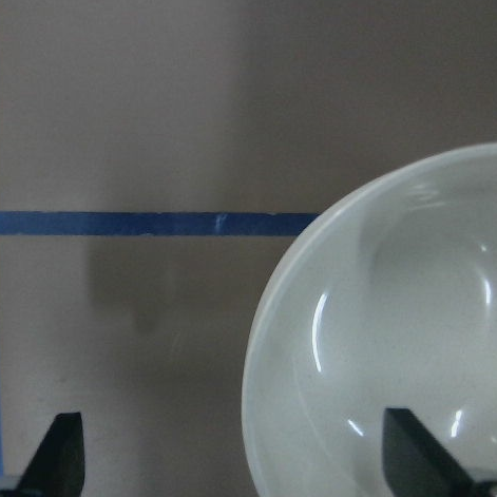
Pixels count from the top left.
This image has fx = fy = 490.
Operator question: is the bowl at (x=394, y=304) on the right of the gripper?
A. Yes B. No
A
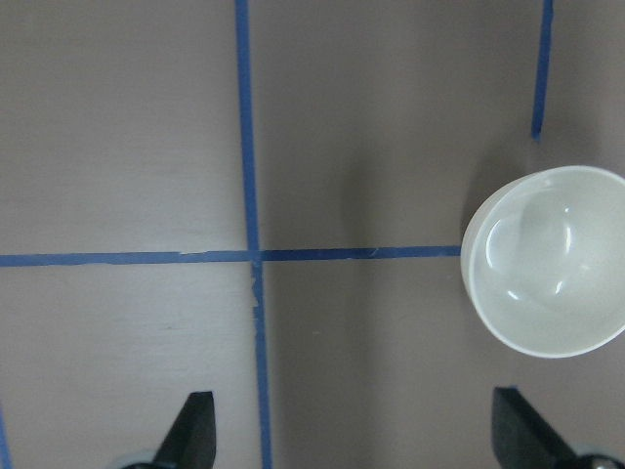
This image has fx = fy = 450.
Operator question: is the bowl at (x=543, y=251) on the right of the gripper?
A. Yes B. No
A
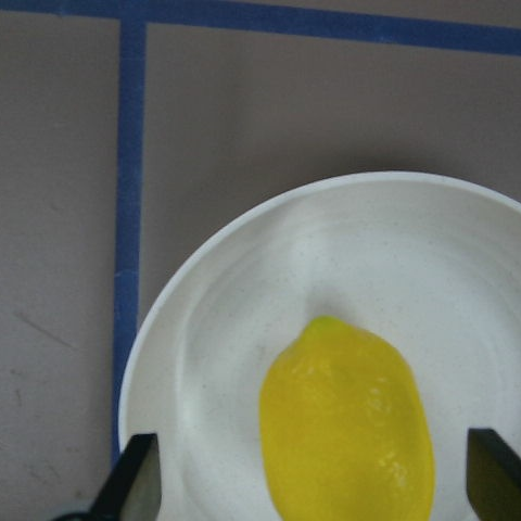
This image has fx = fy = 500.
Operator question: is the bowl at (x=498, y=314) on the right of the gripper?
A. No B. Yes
B
